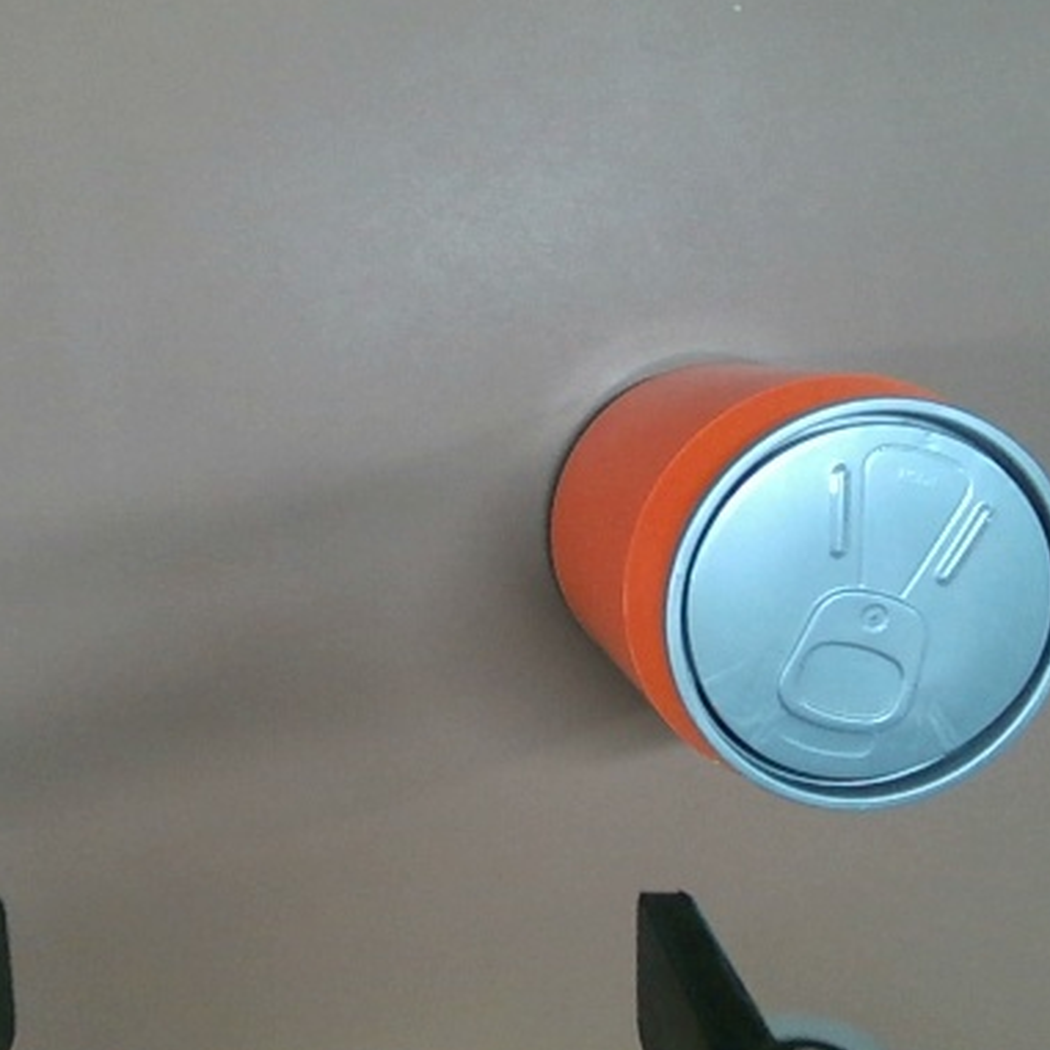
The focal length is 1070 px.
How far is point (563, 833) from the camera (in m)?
0.651
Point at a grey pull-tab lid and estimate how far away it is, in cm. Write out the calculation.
Pixel: (875, 580)
Edges: (722, 752), (1022, 452)
Apparent span = sqrt((1022 - 722)**2 + (752 - 452)**2) = 424 px
Actual span ~ 16.5 cm
Distance = focal length * actual span / apparent span = 1070 * 16.5 / 424 = 41.6 cm
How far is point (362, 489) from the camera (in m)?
0.608
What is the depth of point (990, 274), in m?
0.600
